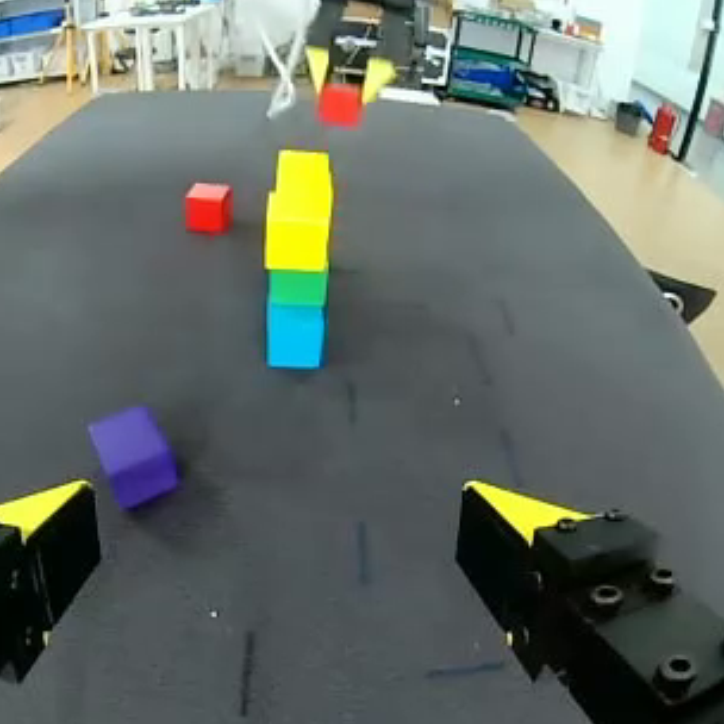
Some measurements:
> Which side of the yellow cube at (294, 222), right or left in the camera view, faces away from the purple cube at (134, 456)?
right
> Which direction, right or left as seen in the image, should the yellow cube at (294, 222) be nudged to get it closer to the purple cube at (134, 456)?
left
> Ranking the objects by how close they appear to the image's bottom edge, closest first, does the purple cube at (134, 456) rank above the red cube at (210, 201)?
yes
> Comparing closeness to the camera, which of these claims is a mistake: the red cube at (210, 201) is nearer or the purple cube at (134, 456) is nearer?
the red cube is nearer
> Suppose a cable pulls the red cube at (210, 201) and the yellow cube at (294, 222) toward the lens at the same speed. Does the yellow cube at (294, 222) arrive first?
yes
